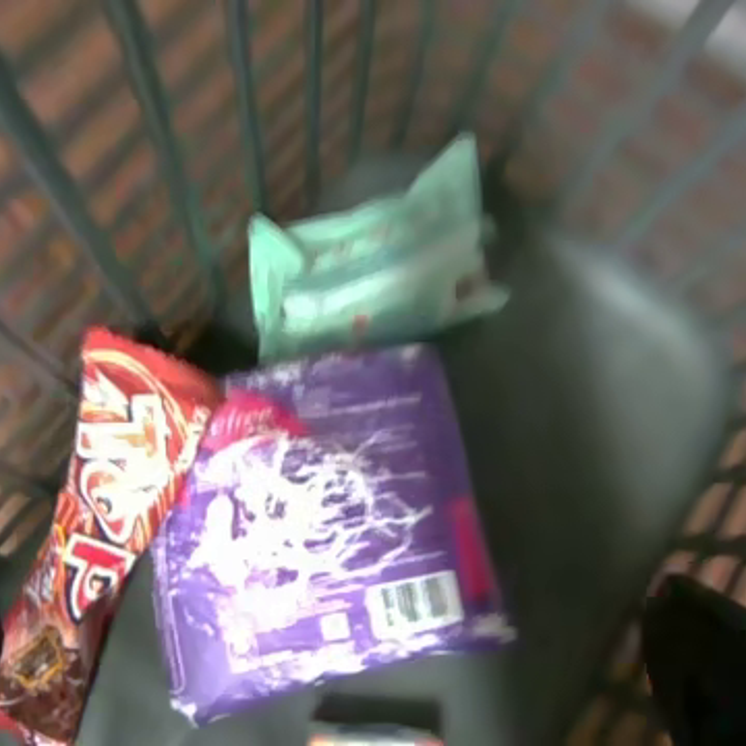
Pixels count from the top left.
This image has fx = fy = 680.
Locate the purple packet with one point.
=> (326,527)
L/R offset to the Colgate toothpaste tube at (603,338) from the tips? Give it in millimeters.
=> not visible
